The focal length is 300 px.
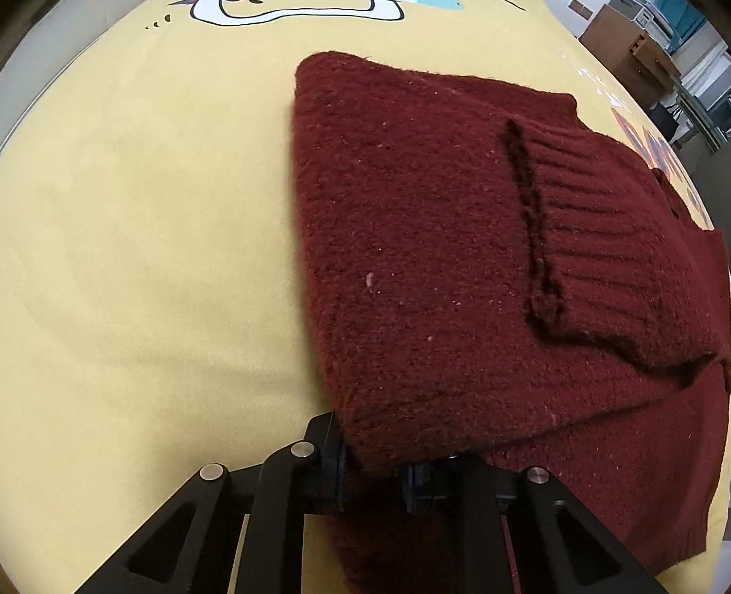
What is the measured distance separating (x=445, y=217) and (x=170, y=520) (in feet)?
0.382

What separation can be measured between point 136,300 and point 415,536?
13.2 cm

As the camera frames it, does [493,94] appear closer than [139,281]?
No

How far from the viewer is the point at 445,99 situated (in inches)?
4.54

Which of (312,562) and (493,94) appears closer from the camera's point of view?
(312,562)

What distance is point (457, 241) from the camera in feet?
0.308

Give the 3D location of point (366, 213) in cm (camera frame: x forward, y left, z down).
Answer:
(9.0, 0.0, -2.6)

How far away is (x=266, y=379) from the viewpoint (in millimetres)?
98

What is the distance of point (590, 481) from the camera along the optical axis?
0.261 ft

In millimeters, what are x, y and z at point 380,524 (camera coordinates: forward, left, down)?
(73, -4, 69)

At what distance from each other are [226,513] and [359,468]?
1.54 inches

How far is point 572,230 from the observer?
100 mm

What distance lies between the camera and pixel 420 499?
2.46 inches

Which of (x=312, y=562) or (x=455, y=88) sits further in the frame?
(x=455, y=88)

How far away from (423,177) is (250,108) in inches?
4.02

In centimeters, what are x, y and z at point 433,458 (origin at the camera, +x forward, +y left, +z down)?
(7.1, -1.8, 4.3)

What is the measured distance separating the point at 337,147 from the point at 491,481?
0.109 metres

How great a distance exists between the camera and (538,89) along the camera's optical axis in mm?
178

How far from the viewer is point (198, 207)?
108 millimetres

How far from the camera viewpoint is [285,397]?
0.320 feet

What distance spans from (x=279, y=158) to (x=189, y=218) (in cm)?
4.6
